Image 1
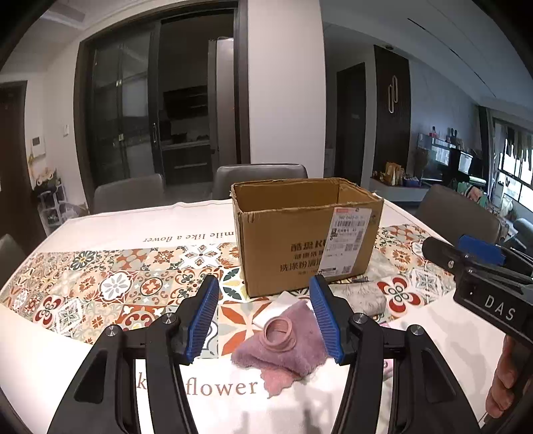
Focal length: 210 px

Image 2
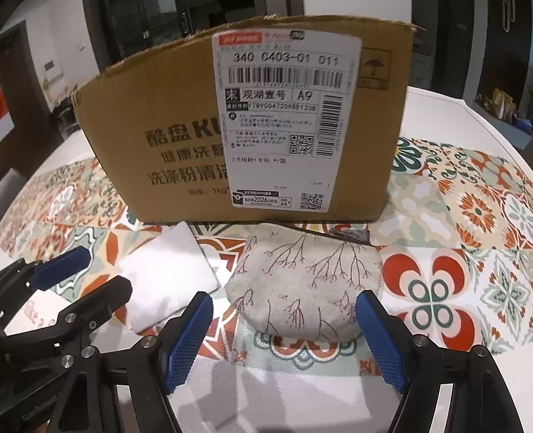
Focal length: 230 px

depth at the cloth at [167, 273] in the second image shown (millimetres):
174
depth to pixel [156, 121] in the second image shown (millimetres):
128
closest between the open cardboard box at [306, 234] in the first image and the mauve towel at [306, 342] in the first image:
mauve towel
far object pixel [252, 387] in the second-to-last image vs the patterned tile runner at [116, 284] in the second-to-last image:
patterned tile runner at [116, 284] in the second-to-last image
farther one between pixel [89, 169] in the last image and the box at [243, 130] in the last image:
pixel [89, 169] in the last image
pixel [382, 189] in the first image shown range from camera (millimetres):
2176
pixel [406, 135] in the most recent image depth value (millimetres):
273
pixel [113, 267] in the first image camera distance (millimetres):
377
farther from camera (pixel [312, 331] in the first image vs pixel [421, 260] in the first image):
pixel [421, 260] in the first image
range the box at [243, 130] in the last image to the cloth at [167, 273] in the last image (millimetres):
125
